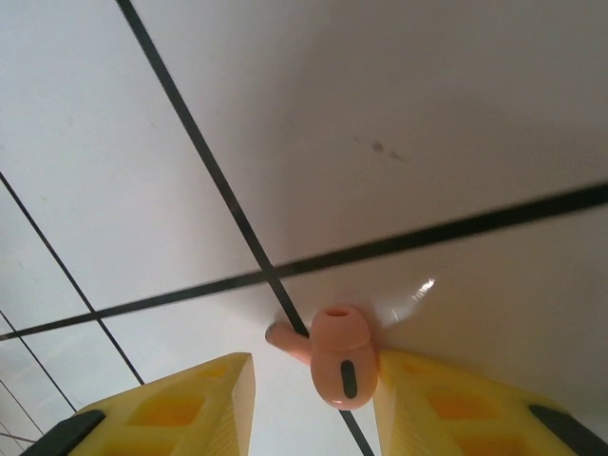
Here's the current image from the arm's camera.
How far left or right should I steer the arm to line up with the salmon-pink earbud at <337, 359>? Use a full sentence. To be in line with the salmon-pink earbud at <337, 359>, the fingertips should slide 0.6 cm to the right.
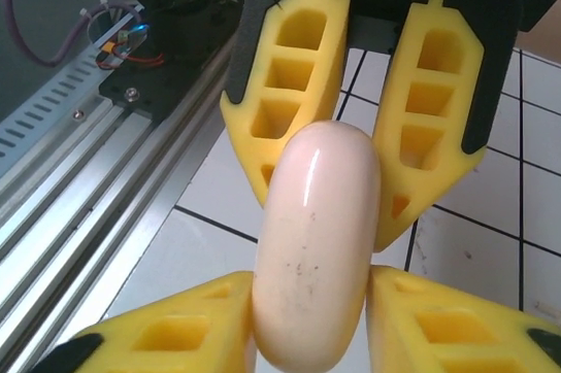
How far left or right should I steer the arm to line up with the case at <318, 248>? Use a full sentence. To be in line with the case at <318, 248>, the fingertips should slide 0.1 cm to the right.
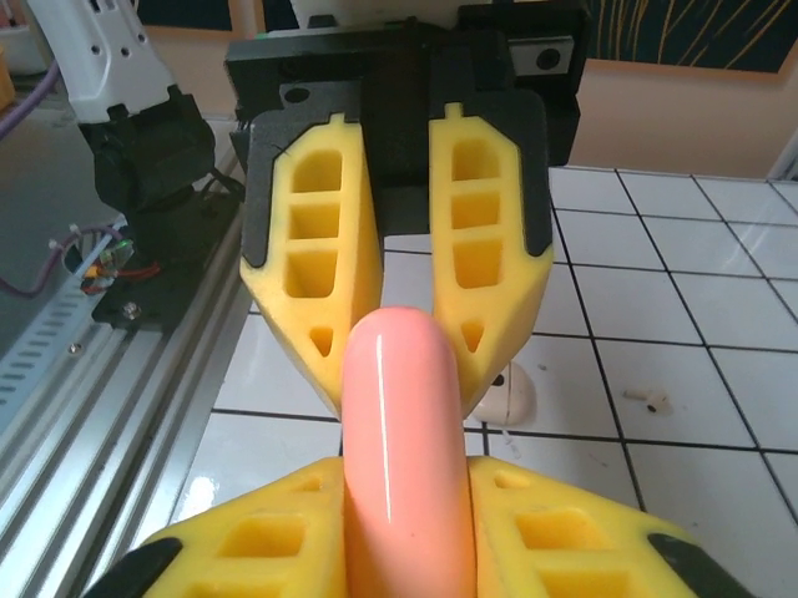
How far left or right should I steer the arm to line up with the pale case at <514, 395>? Use a full sentence. To be in line with the pale case at <514, 395>, the fingertips should slide 8.2 cm to the right.
